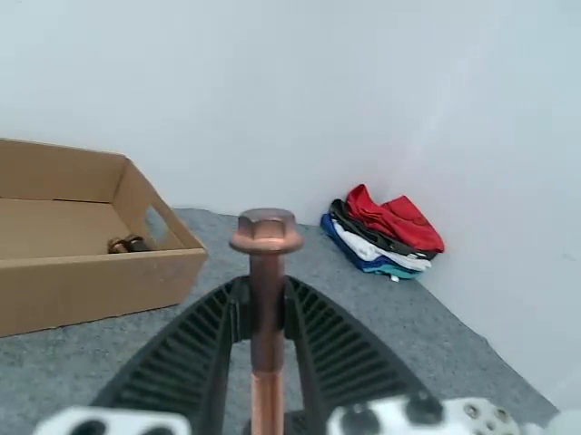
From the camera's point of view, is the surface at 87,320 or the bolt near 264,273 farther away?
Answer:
The surface at 87,320.
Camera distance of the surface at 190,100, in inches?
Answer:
20.5 inches.
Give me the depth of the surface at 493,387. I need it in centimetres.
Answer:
55.7 centimetres.
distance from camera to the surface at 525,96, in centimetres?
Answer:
66.3 centimetres.
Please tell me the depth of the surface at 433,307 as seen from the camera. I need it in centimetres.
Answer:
70.1 centimetres.
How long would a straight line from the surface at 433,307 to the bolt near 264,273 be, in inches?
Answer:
25.7 inches.
